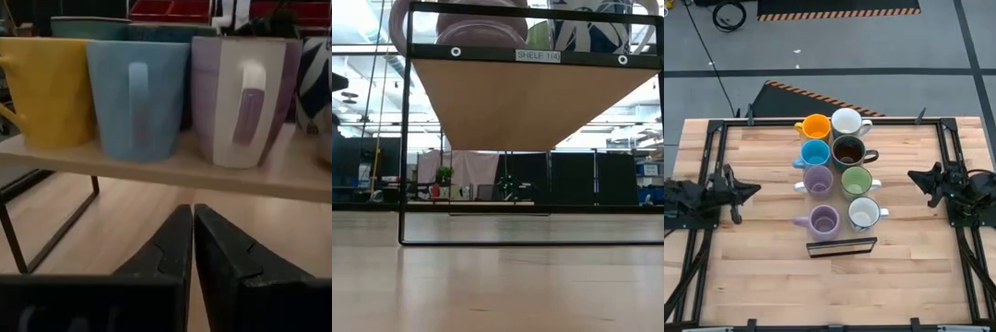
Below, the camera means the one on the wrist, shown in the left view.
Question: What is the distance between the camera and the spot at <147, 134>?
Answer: about 24.7 centimetres

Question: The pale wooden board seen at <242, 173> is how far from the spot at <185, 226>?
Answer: about 17.0 centimetres

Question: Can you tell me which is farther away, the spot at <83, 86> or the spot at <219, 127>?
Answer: the spot at <83, 86>

